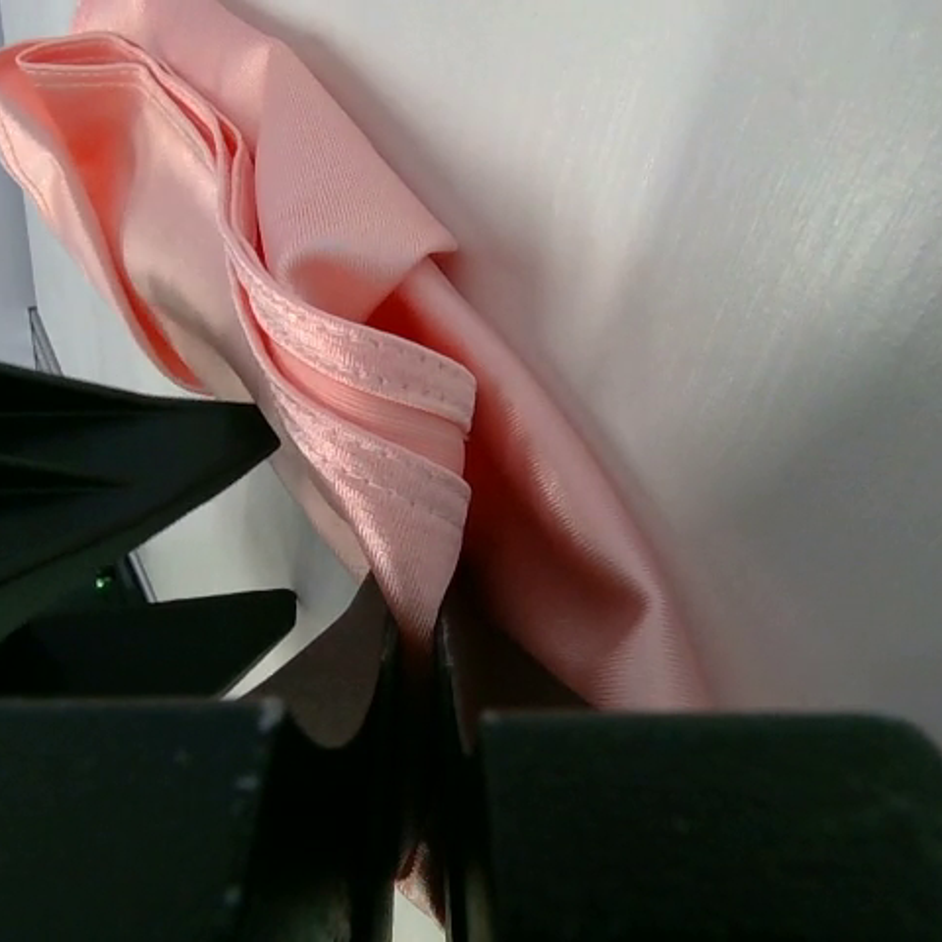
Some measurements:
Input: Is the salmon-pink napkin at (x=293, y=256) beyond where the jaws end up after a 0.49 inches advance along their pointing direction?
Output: Yes.
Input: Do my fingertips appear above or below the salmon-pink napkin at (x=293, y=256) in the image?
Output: Below.
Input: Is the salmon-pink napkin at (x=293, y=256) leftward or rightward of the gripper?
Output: Left.
